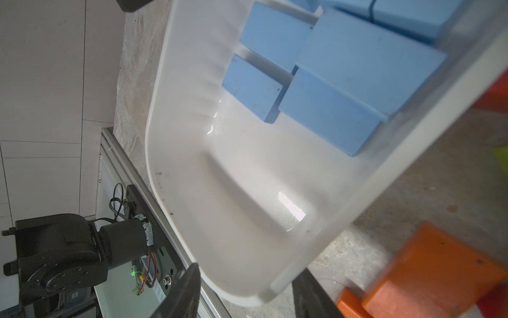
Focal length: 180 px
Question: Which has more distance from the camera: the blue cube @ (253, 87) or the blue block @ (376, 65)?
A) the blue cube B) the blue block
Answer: A

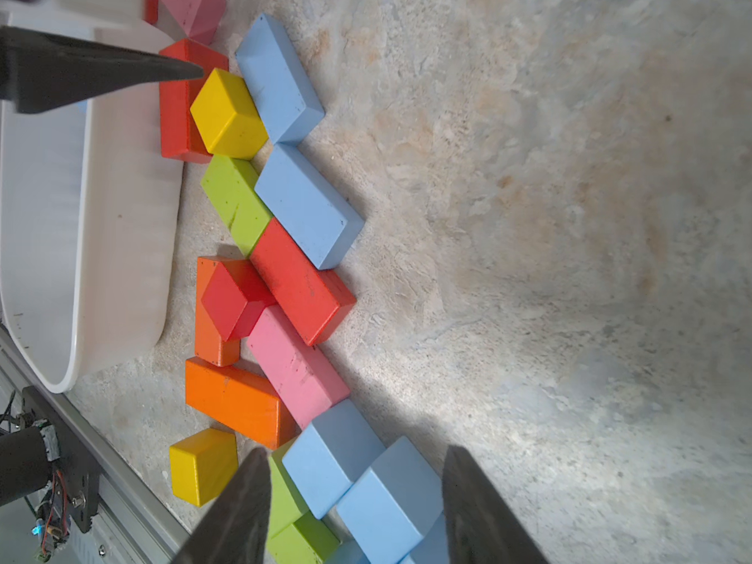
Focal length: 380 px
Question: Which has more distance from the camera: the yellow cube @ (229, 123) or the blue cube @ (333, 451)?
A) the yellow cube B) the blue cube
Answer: A

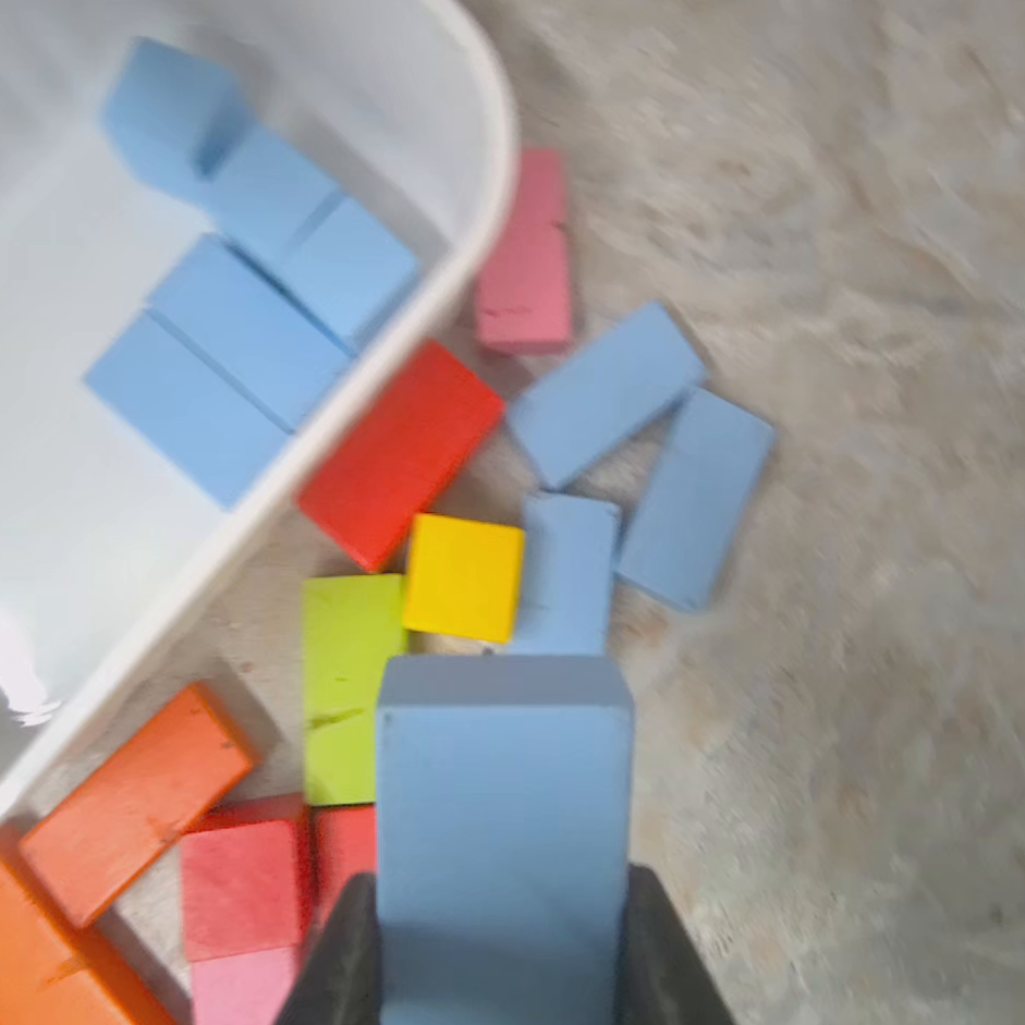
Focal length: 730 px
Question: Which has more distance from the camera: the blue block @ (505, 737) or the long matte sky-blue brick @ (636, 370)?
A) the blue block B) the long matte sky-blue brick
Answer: B

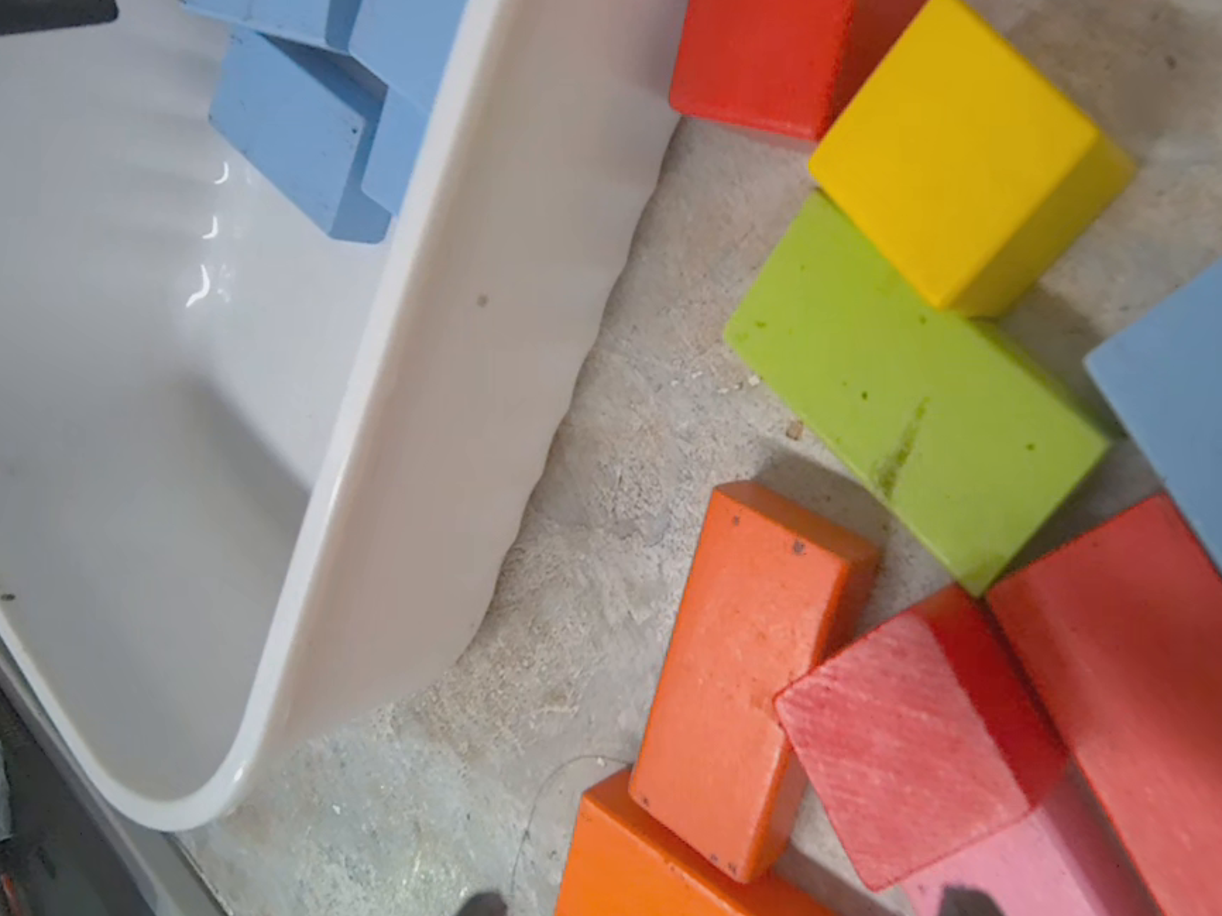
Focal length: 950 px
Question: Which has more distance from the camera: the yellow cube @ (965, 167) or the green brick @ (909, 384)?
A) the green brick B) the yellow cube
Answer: A

